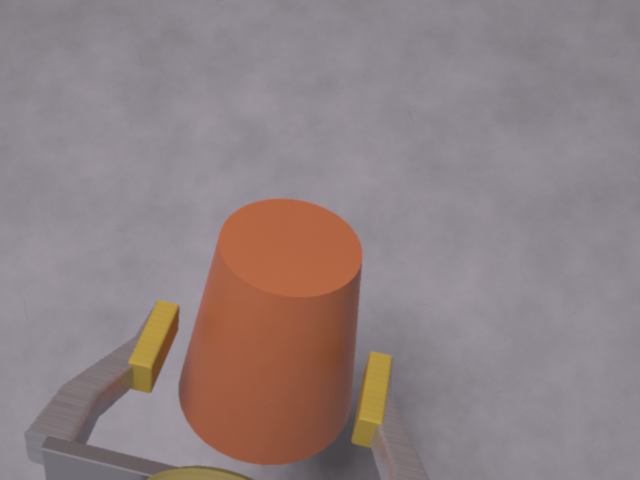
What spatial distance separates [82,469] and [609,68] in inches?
22.88

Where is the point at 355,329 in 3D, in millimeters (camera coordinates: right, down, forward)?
(15, 37, 325)

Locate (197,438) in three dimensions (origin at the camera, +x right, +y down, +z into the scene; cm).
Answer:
(-8.7, 14.1, 56.4)

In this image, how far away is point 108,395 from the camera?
0.294 metres

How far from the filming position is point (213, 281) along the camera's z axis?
30.5 centimetres

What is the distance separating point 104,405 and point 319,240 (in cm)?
10.2

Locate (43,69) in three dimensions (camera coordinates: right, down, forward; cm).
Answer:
(-24.8, -15.3, 71.2)

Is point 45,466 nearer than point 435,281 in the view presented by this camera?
Yes

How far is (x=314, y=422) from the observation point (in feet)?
1.082

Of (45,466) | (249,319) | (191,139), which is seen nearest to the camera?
(45,466)

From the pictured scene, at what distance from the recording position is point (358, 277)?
0.998 feet

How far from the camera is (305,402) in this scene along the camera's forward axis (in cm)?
31.9

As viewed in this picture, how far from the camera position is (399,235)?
0.627 meters

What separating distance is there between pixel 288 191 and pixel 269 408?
348 mm

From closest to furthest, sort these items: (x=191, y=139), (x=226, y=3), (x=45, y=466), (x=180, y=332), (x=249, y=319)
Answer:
1. (x=45, y=466)
2. (x=249, y=319)
3. (x=180, y=332)
4. (x=191, y=139)
5. (x=226, y=3)

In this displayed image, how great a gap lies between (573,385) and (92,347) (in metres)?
0.355

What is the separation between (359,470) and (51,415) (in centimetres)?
31.6

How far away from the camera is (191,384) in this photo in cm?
33.7

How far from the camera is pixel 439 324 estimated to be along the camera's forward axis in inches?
23.38

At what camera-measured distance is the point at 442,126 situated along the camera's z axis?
2.196 feet

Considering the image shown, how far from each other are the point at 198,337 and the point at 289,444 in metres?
0.059

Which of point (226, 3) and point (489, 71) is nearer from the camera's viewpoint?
point (489, 71)

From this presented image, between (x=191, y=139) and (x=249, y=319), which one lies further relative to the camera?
(x=191, y=139)
